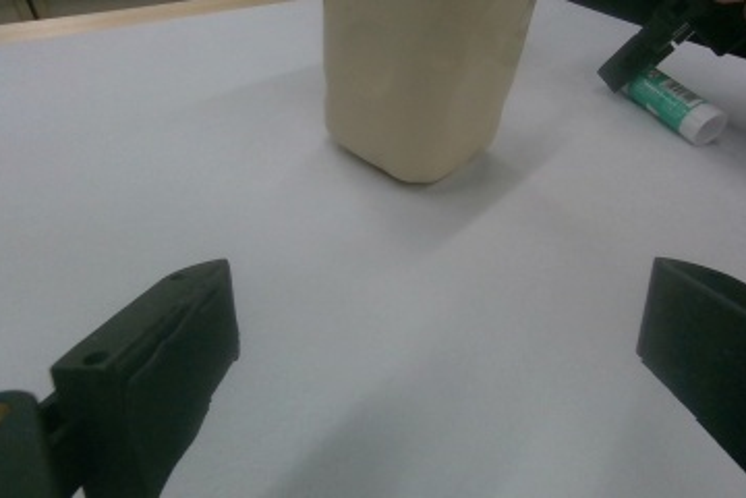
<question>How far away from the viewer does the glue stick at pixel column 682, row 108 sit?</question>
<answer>Roughly 30.9 centimetres from the viewpoint.</answer>
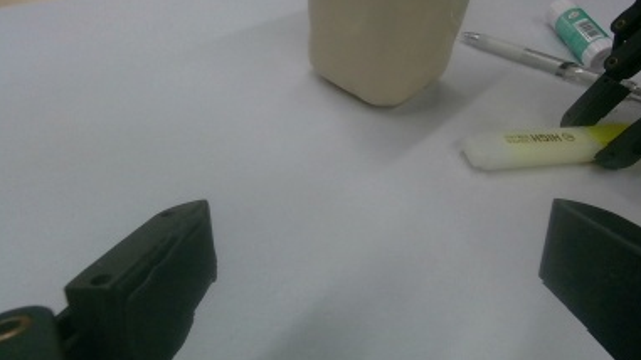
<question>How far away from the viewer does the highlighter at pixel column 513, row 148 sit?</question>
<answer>Roughly 20.7 centimetres from the viewpoint.</answer>
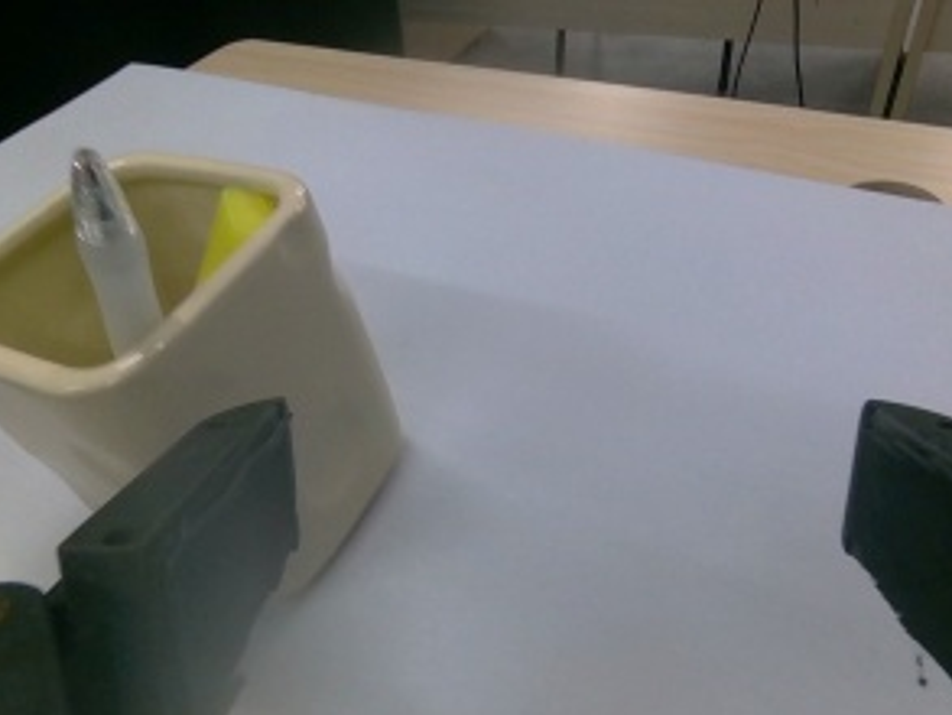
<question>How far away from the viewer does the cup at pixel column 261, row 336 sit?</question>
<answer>Roughly 16.8 centimetres from the viewpoint.</answer>
